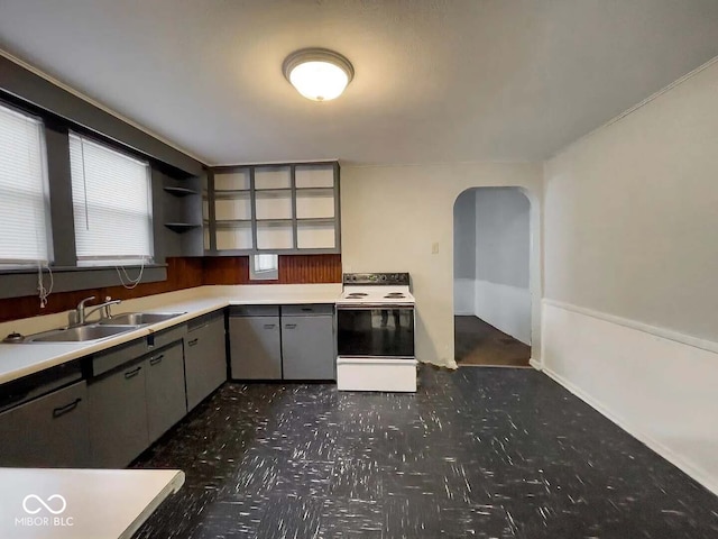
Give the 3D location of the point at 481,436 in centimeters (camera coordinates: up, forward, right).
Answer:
(-118, 228, 87)

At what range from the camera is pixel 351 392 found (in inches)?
119

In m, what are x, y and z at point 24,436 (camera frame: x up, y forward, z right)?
(-0.68, 1.32, -1.38)

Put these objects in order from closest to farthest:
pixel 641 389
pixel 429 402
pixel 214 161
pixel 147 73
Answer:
pixel 147 73
pixel 641 389
pixel 429 402
pixel 214 161

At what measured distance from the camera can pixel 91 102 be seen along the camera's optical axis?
203 cm

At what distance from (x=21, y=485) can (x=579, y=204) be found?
3.58m

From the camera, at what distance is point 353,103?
2115 mm

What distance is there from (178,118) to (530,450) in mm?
3294

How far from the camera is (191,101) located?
2049 mm

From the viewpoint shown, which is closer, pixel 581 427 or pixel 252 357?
pixel 581 427

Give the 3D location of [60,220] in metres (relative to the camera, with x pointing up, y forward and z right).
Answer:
(0.30, 1.99, -1.85)

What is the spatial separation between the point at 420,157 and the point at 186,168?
7.54 feet

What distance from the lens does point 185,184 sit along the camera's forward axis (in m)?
3.30

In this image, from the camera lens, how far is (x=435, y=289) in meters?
3.62

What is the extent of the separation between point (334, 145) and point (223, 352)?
222 cm

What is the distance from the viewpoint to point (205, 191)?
11.2ft

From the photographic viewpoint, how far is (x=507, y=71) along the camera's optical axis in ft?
5.77

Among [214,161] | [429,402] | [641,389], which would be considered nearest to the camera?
[641,389]

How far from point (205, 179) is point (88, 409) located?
2457 mm

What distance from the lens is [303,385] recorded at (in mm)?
3170

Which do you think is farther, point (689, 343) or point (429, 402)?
point (429, 402)

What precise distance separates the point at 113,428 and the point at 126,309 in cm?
110

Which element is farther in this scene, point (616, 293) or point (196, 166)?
point (196, 166)
